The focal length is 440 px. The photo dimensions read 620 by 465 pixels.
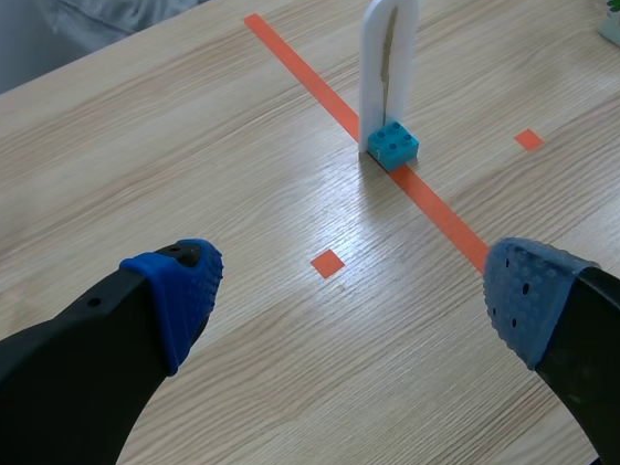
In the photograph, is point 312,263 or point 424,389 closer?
point 424,389

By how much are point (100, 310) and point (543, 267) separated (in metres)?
0.10

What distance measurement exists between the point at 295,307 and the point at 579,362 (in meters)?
0.25

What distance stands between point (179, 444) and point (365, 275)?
0.18 meters

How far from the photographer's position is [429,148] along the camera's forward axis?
1.293 ft

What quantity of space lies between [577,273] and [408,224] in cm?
26.9

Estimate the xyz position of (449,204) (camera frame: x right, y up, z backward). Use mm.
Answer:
(117, 23, -362)

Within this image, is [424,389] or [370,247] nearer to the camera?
[424,389]

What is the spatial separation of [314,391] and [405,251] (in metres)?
0.13

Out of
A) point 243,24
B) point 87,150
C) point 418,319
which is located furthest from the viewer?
point 243,24

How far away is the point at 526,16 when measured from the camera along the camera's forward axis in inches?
18.63

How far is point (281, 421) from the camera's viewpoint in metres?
0.29

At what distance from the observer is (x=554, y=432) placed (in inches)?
10.57

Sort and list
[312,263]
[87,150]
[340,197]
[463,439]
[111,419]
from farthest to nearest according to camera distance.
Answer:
[87,150], [340,197], [312,263], [463,439], [111,419]

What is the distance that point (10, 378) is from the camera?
0.06 meters

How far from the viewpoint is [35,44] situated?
0.82 meters

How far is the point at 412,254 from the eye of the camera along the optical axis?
342 millimetres

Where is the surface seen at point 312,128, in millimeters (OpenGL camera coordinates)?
(2, 100, -420)

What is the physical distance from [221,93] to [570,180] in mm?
343

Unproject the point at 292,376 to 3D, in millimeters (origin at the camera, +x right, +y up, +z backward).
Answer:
(-12, -102, -305)

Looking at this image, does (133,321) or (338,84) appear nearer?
(133,321)

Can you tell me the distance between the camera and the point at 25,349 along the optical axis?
0.07 meters

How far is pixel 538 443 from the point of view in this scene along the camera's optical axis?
26.7 centimetres
